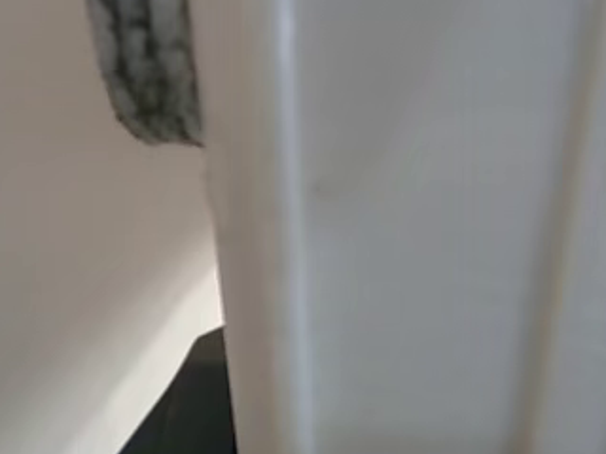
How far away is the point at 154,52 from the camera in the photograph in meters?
0.058

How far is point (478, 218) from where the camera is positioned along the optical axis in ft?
0.173

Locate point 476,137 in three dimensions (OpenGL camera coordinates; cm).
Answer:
(1.2, 0.6, -5.2)

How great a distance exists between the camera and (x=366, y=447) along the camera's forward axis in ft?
0.180

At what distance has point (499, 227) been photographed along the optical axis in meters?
0.053

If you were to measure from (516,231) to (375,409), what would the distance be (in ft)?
0.054

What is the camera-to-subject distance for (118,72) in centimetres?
6.0

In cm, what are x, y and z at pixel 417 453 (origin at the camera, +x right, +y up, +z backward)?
(0.9, -1.7, -5.5)

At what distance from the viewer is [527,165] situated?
5.2 centimetres

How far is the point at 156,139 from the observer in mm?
62

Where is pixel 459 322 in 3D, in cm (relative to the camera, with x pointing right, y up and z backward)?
(1.1, -0.7, -5.4)

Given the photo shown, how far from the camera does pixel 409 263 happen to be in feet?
0.175

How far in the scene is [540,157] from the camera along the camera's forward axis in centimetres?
5.2
